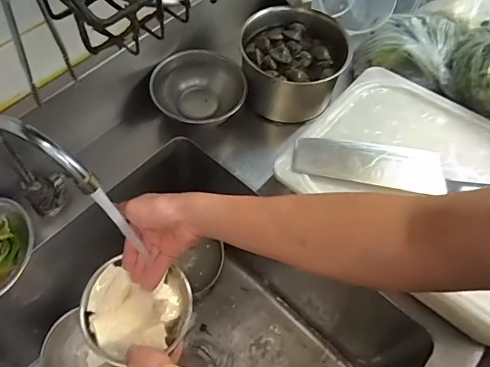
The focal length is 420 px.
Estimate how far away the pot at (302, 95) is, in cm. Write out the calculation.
Endpoints: (295, 7), (295, 123)
True span ≈ 21.8 cm
Span in the image = 123 - 7 = 116 px
Depth = focal length * true span / span in the image = 420 * 21.8 / 116 = 78.9 cm
